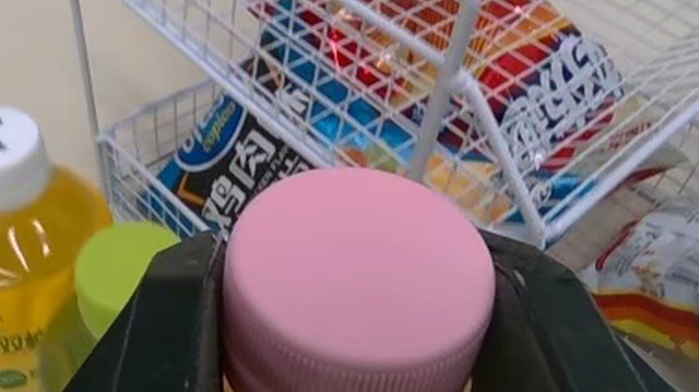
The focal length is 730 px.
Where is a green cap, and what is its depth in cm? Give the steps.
Position in the image: (111, 261)
Opposite edges: (79, 308), (147, 223)
Apparent size = sqrt((147 - 79)^2 + (308 - 223)^2) = 109 px
True size ≈ 2.8 cm
Distance = focal length * true size / apparent size = 730 * 2.8 / 109 = 18.8 cm
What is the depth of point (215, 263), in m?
0.08
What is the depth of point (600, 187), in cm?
15.8
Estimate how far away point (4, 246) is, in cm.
21.8
